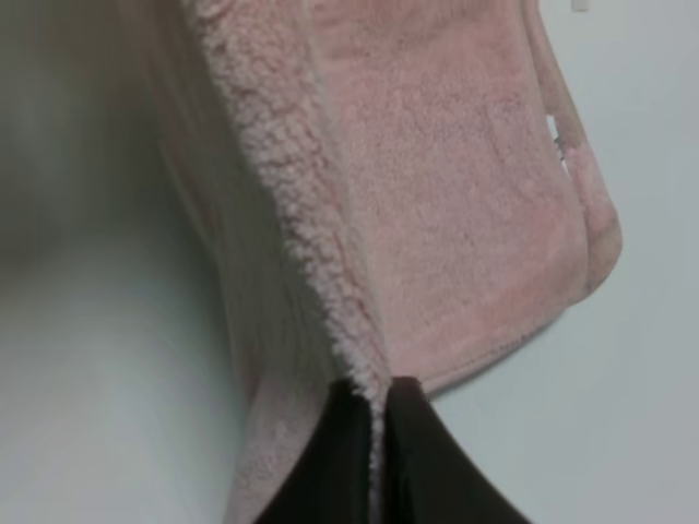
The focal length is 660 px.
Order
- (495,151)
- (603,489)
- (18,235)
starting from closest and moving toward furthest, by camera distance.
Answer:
(18,235) → (495,151) → (603,489)

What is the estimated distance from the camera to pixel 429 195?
28.1cm

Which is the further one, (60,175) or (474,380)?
(474,380)

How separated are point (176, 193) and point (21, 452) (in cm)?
11.4

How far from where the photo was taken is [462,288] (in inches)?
11.18

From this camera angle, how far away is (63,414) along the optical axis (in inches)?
10.11

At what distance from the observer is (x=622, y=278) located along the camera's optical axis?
1.053ft

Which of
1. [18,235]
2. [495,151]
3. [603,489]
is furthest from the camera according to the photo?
[603,489]

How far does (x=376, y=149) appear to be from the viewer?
0.275 m

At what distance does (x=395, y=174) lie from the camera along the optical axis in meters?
0.278

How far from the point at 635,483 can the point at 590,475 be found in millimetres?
26

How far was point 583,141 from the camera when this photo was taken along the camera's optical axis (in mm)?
308

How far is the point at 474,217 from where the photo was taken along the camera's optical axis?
0.285m

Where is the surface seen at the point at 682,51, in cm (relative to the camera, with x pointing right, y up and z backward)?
(16.0, 10.3, -32.6)

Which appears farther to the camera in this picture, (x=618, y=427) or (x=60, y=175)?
(x=618, y=427)

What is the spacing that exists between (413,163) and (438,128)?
1.9cm

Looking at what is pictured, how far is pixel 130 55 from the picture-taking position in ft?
0.847

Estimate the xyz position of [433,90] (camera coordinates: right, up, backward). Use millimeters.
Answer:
(34, 73, -280)

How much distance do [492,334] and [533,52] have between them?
12.7 centimetres

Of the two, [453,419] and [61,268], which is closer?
[61,268]

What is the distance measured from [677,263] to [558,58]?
0.381ft

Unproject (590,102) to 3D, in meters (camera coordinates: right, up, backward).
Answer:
(0.112, 0.076, -0.313)
